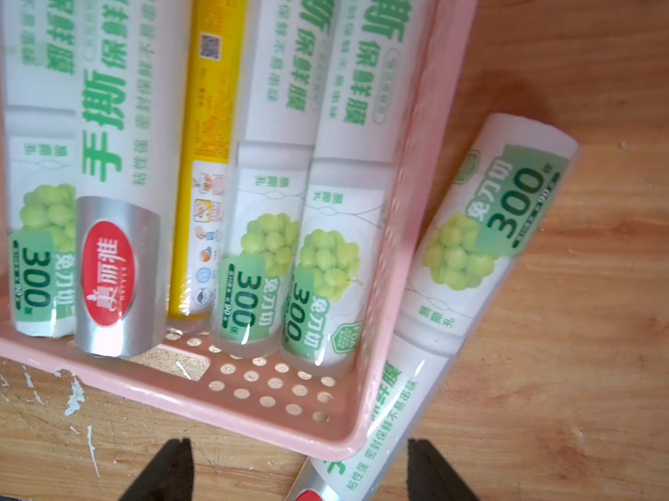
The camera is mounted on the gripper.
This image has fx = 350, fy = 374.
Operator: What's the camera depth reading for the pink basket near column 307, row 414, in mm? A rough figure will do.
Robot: 188 millimetres
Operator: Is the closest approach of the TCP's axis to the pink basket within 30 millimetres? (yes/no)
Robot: no
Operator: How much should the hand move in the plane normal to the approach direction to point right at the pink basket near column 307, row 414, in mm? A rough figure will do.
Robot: left by 1 millimetre and down by 63 millimetres
